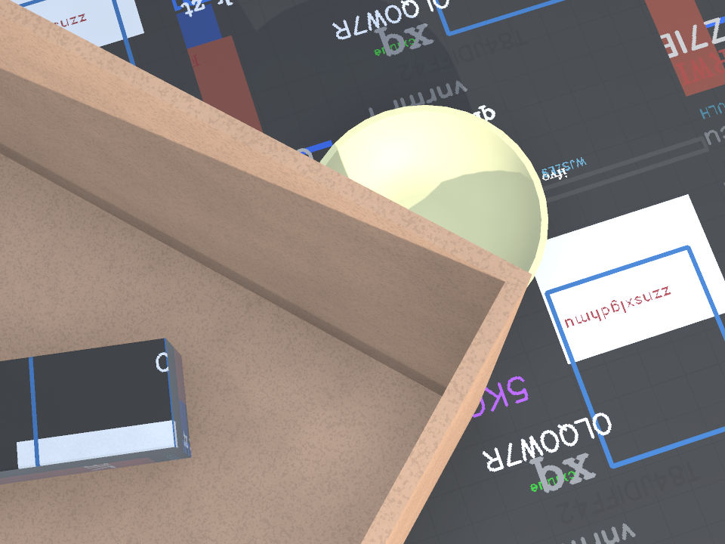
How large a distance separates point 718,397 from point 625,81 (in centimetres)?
15.5

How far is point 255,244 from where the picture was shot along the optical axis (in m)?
0.447

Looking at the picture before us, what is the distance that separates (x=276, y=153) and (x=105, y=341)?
23.9cm

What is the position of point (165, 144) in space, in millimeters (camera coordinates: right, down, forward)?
(-62, -40, 381)

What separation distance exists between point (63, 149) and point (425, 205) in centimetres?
16.7

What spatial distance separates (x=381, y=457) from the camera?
524 mm

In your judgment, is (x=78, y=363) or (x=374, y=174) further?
(x=374, y=174)

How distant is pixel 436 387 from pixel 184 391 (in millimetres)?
112

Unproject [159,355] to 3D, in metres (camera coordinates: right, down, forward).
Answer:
(-0.084, 0.035, 0.499)

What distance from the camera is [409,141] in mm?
549

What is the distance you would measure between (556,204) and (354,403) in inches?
5.18

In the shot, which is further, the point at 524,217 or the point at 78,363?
the point at 524,217

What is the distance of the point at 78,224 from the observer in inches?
21.92

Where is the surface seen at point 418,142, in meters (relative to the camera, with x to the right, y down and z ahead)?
(0.025, -0.059, 0.549)

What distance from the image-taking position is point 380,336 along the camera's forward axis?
1.579 feet

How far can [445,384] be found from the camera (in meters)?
0.500

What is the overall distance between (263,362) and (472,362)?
0.235m

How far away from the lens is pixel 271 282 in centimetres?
49.9

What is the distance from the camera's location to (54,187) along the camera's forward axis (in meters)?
0.562

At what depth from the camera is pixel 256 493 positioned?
1.712ft
